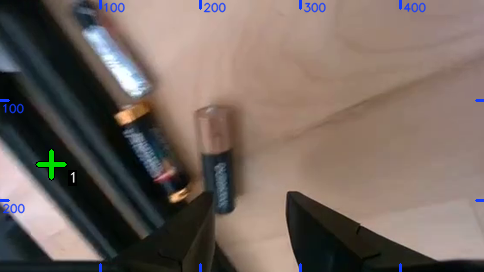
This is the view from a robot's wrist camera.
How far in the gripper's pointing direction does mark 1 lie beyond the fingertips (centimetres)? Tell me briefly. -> Close to 4.5 cm.
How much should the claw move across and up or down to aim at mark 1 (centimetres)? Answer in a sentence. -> Correction is 10.7 cm left and 0.0 cm up.
